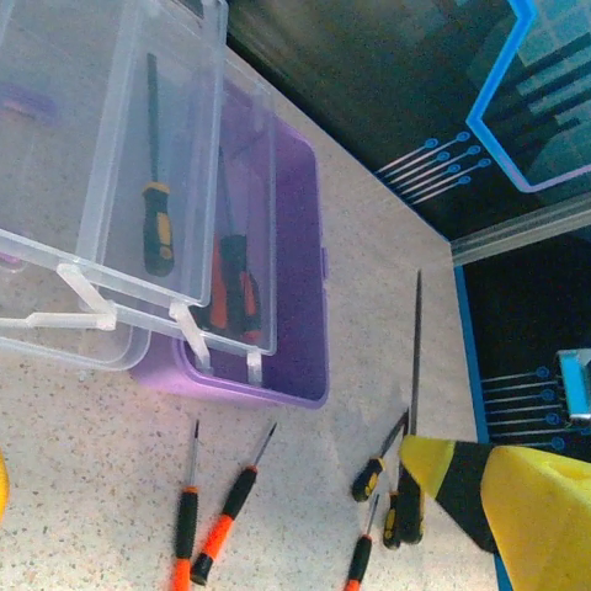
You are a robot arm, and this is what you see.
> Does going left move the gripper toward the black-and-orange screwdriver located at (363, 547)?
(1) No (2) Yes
1
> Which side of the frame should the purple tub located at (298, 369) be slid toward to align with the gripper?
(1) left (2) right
1
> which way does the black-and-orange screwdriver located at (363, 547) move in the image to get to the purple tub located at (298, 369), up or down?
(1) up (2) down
1
